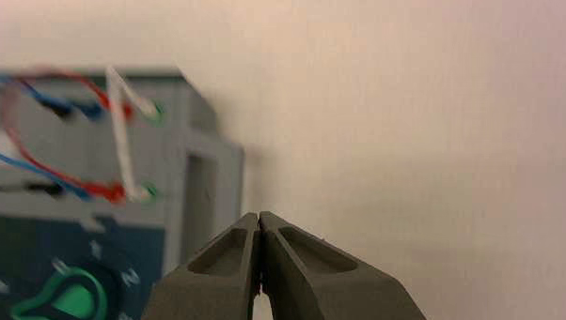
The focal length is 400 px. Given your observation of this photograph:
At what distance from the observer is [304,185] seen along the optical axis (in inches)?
13.23

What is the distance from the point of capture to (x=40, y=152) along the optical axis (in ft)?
0.86

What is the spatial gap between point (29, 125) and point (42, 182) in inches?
1.73

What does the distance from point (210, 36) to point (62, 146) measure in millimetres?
164

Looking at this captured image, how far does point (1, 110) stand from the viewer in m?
0.27

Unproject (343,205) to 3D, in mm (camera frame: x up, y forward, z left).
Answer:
(-37, 332, -48)

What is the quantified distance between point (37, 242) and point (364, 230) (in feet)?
0.80

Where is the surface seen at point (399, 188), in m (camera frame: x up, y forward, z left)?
(-0.022, 0.331, -0.091)

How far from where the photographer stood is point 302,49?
1.143 ft

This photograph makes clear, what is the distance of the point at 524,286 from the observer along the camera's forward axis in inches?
12.46

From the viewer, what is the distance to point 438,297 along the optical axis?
1.048ft

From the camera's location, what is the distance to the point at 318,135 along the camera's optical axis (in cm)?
34.0

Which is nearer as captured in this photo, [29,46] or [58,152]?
[58,152]

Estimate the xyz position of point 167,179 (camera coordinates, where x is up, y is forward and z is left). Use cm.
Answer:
(-1.3, 25.4, 7.5)

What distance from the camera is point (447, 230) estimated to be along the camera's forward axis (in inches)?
12.78

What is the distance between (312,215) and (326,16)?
6.72 inches

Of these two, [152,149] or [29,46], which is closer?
[152,149]

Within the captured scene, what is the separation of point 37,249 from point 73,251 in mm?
28

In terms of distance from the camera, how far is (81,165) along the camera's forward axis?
0.26 metres

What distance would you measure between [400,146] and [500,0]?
0.467 feet

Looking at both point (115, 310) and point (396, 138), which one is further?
point (396, 138)
